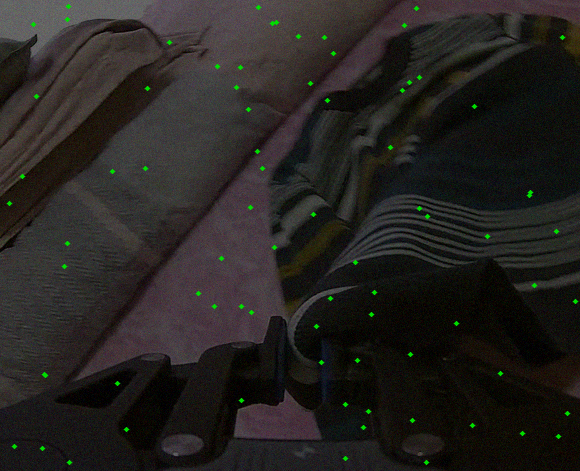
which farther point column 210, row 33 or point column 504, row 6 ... point column 210, row 33
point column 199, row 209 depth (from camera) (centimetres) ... 58.4
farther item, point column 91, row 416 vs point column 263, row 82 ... point column 263, row 82
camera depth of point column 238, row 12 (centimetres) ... 64.3
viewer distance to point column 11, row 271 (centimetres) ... 52.6
